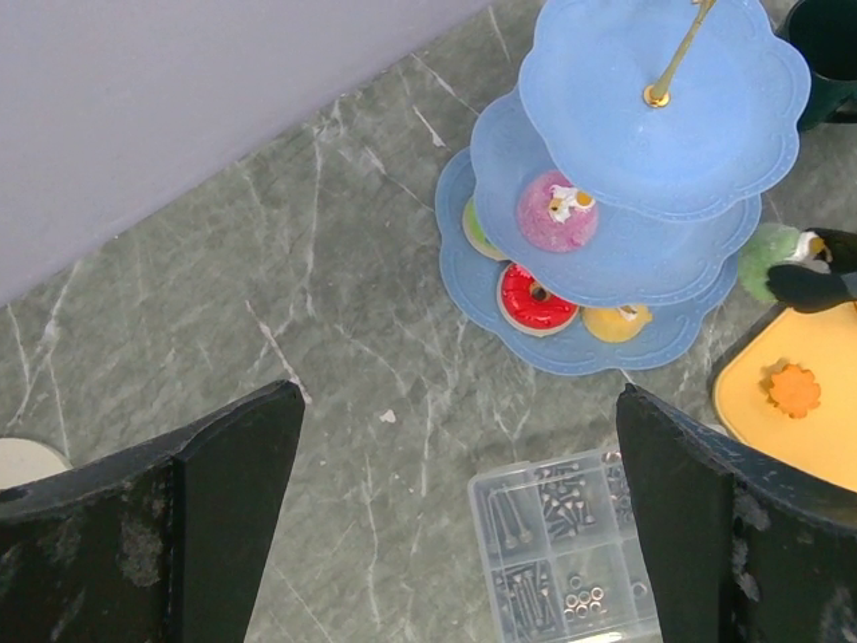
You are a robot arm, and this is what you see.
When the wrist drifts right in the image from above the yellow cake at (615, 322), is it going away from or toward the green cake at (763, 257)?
toward
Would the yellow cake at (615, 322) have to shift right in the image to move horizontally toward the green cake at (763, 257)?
yes
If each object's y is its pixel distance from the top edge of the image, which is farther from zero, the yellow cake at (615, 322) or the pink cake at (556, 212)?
the yellow cake
